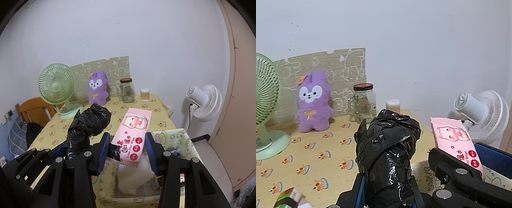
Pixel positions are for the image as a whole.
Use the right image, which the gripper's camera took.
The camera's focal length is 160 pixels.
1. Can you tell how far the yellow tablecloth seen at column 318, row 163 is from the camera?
approx. 39 centimetres
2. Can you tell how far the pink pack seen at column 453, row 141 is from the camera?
approx. 14 centimetres
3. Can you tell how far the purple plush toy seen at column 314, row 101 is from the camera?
approx. 55 centimetres
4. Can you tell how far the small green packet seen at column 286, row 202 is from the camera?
approx. 21 centimetres
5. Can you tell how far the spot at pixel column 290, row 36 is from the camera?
approx. 54 centimetres
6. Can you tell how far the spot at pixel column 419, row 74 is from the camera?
approx. 76 centimetres
